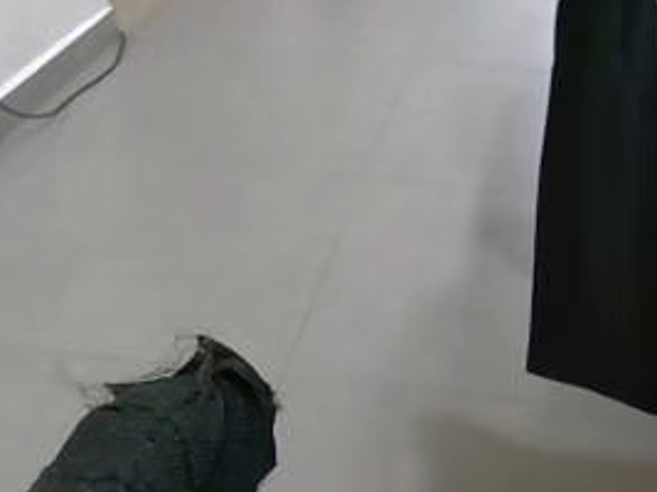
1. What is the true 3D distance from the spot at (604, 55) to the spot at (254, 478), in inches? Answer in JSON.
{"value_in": 28.1}
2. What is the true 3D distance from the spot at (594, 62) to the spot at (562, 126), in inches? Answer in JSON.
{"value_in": 2.9}
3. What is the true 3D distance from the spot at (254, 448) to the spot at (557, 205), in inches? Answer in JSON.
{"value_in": 31.6}
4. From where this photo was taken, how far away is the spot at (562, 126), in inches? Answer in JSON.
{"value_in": 32.6}
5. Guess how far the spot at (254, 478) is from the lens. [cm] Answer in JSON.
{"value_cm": 9.9}
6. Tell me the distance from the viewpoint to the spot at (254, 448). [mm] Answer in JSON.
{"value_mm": 99}
